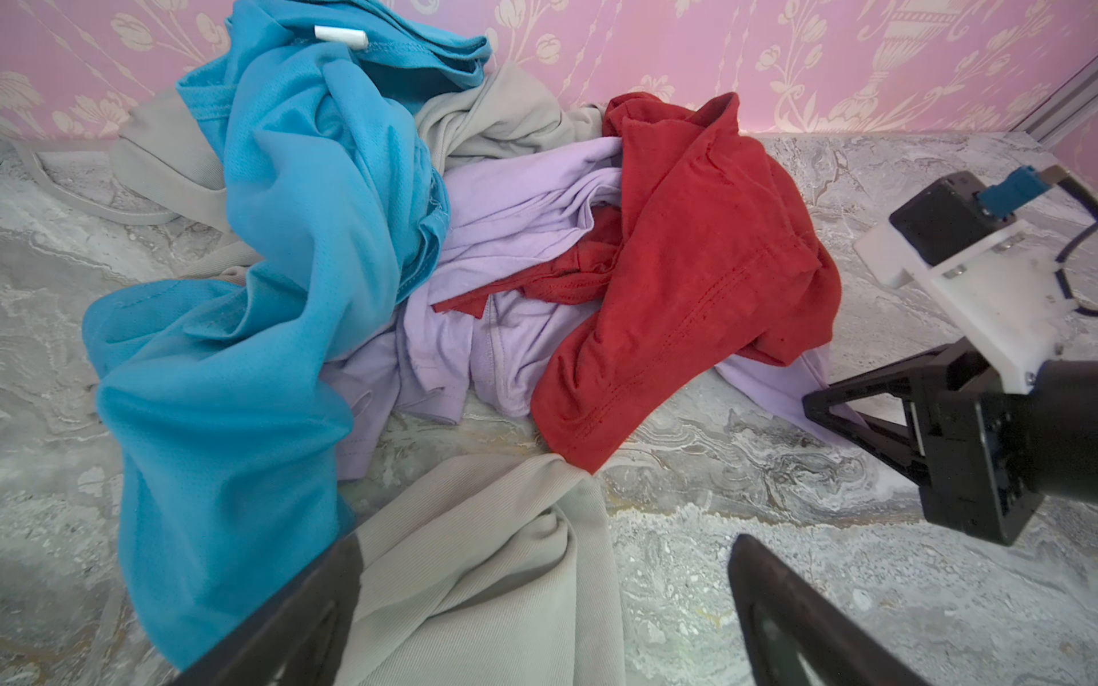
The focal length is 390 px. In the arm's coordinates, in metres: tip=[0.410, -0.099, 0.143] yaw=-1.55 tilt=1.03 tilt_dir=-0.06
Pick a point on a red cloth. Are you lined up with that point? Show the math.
Red cloth: at (718, 277)
Where the gripper would land if lowered vertically: (513, 577)
Error right in the picture: about 0.107 m
Error up in the picture: about 0.135 m
Picture right, in the arm's axes = (cos(yaw), sin(yaw)) = (cos(-1.55), sin(-1.55)) = (0.021, -1.000)
Picture up, in the arm's axes = (-sin(yaw), cos(yaw)) = (1.000, 0.021)
Move = error right * picture right + error up * picture up = 0.107 * (0.021, -1.000) + 0.135 * (1.000, 0.021) = (0.137, -0.104) m
Target = tip + move = (0.410, -0.099) + (0.137, -0.104) = (0.547, -0.203) m
Distance to move = sqrt(0.137^2 + (-0.104)^2) = 0.172 m
Lined up (within 0.02 m)? 0.172 >= 0.02, so no
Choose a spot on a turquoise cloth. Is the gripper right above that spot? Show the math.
Turquoise cloth: at (219, 410)
Where the gripper would land if lowered vertically: (513, 577)
Error right in the picture: about -0.103 m
Error up in the picture: about 0.042 m
Picture right, in the arm's axes = (cos(yaw), sin(yaw)) = (cos(-1.55), sin(-1.55)) = (0.021, -1.000)
Picture up, in the arm's axes = (-sin(yaw), cos(yaw)) = (1.000, 0.021)
Move = error right * picture right + error up * picture up = -0.103 * (0.021, -1.000) + 0.042 * (1.000, 0.021) = (0.040, 0.104) m
Target = tip + move = (0.410, -0.099) + (0.040, 0.104) = (0.450, 0.005) m
Distance to move = sqrt(0.040^2 + 0.104^2) = 0.111 m
Lined up (within 0.02 m)? 0.111 >= 0.02, so no
